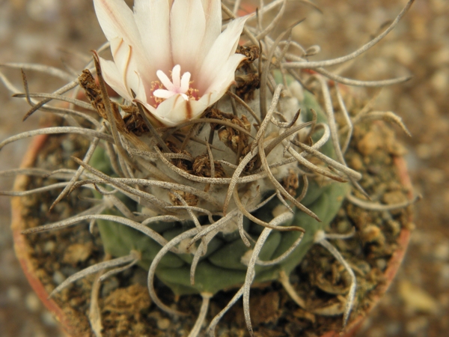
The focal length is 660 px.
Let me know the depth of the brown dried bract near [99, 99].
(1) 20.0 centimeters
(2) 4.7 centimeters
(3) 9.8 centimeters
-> 3
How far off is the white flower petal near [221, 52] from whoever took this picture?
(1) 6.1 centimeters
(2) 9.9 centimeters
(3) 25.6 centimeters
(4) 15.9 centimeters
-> 2
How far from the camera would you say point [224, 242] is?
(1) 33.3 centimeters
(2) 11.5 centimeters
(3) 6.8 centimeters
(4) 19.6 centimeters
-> 2
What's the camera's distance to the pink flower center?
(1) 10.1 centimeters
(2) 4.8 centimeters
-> 1
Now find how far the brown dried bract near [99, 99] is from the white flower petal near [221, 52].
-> 1.9 centimeters
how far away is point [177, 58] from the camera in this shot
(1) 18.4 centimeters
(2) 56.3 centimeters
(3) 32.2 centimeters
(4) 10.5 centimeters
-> 4
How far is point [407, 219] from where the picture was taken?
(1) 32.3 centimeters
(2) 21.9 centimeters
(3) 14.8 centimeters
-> 3
